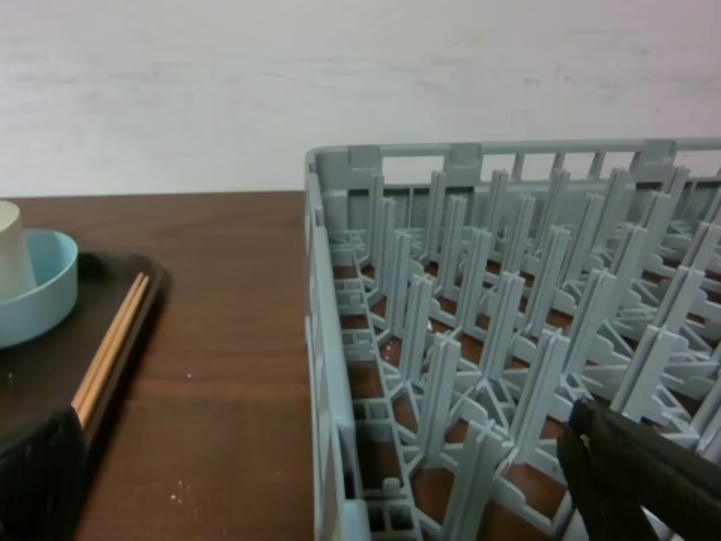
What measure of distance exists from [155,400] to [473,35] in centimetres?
48.9

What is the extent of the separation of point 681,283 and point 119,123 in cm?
55.8

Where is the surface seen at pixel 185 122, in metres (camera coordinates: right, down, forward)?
(-0.206, -0.174, 0.554)

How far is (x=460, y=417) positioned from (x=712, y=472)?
0.23 meters

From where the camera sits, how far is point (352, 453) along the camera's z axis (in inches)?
6.74

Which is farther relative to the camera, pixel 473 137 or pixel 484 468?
pixel 473 137

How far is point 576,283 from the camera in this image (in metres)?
0.42

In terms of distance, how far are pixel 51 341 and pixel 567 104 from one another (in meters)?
0.59

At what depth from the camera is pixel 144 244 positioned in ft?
1.59

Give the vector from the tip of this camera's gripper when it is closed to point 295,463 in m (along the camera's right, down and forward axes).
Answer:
(-0.029, 0.076, 0.183)

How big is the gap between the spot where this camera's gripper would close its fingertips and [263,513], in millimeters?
187

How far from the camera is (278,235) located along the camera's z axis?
20.11 inches

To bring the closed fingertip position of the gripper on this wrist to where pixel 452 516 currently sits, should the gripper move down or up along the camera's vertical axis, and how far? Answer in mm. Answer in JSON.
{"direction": "down", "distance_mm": 74}

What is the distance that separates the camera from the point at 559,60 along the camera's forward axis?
1.865ft

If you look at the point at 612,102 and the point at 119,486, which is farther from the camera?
the point at 612,102

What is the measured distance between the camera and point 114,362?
12.84 inches

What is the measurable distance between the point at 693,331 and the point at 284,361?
0.959 ft

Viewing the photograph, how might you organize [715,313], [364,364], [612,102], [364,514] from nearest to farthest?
[364,514] < [364,364] < [715,313] < [612,102]

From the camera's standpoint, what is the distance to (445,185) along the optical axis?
0.47 m

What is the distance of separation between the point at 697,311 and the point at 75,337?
468mm

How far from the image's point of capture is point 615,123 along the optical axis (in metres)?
0.61

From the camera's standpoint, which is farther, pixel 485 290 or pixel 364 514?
pixel 485 290

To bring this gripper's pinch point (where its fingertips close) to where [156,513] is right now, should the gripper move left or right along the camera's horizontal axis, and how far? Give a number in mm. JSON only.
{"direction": "left", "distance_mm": 97}

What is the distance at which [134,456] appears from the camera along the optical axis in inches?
10.75

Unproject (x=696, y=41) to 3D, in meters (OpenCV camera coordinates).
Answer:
(0.371, -0.255, 0.575)

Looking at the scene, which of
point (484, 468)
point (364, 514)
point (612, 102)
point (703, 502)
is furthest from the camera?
point (612, 102)

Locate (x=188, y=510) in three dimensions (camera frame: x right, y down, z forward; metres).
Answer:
(-0.091, 0.126, 0.249)
